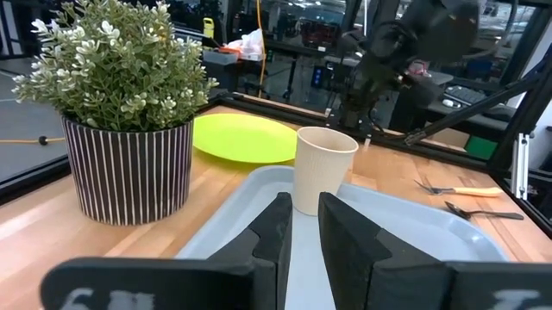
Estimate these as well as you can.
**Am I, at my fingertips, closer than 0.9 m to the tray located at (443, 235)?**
yes

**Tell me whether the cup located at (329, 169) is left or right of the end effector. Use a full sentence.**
Relative to my fingers, the cup located at (329, 169) is on my right.

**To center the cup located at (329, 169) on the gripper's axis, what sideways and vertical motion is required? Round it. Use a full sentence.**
To center the cup located at (329, 169) on the tool axis, the gripper moves 6 cm right and 9 cm down.

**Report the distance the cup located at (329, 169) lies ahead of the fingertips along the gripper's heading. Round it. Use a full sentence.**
The gripper's remaining advance to be level with the cup located at (329, 169) is 25 cm.

